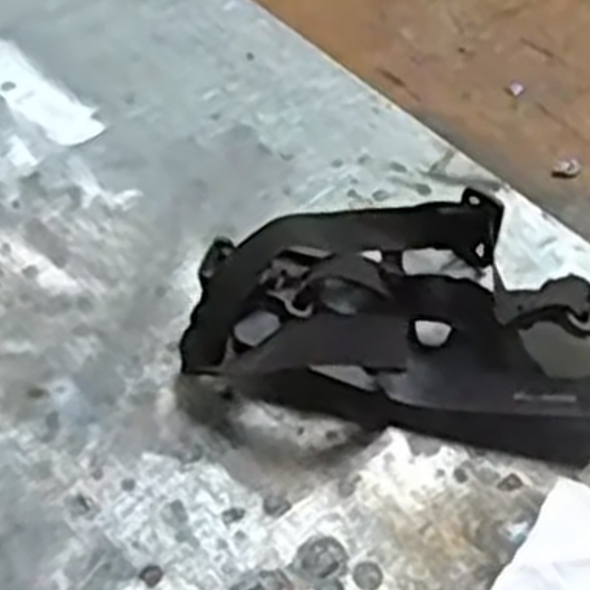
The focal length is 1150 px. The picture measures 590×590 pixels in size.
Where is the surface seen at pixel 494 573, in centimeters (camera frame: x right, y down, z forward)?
(5.6, 7.8, 32.2)

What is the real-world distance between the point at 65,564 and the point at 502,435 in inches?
5.17

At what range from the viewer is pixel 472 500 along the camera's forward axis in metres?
0.336

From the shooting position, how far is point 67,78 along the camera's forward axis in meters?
0.452

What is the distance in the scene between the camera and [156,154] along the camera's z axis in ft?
1.401

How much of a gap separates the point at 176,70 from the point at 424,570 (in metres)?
0.229

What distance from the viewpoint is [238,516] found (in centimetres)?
33.5

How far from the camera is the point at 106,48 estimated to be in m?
0.466

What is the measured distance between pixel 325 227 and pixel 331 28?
0.150 meters

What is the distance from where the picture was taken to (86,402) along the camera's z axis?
359 millimetres

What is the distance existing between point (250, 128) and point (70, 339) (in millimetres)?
114

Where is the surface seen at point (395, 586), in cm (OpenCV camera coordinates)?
(2.8, 8.0, 32.0)

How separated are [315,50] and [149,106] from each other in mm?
74

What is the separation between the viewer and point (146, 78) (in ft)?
1.489

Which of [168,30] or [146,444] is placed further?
[168,30]

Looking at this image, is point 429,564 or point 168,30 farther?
point 168,30

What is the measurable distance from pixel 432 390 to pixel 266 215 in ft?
0.324

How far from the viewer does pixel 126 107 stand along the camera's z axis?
0.442 metres

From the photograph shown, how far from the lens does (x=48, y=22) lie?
474 millimetres

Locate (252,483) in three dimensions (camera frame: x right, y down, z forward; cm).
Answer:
(-1.2, 5.5, 34.2)
